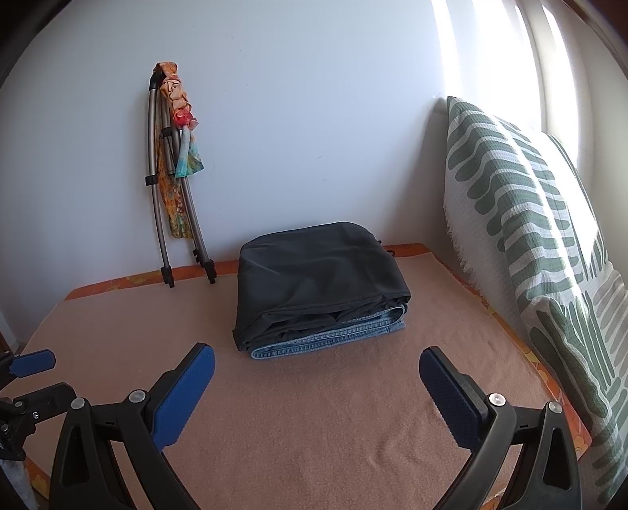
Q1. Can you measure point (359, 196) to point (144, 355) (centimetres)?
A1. Approx. 56.7 centimeters.

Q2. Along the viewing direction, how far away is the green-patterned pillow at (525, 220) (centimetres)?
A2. Approx. 32.7 centimeters.

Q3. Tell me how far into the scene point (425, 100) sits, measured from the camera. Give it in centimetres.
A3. Approx. 49.6 centimeters.

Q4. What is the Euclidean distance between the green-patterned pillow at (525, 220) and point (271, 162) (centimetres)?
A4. Approx. 54.1 centimeters.

